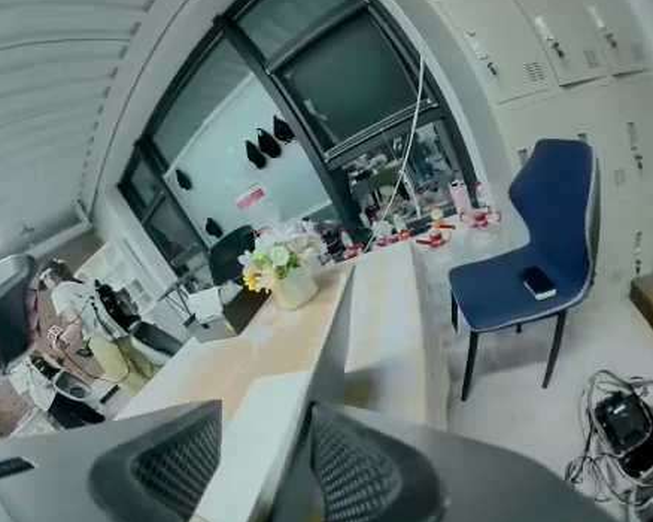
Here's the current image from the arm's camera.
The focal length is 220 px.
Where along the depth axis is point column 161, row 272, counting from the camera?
About 2.78 metres from the camera.
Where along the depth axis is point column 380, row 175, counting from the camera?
About 1.78 metres from the camera.
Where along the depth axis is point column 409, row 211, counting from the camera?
About 1.96 metres from the camera.
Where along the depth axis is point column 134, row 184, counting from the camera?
About 2.52 metres from the camera.
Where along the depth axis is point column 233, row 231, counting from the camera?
About 0.99 metres from the camera.
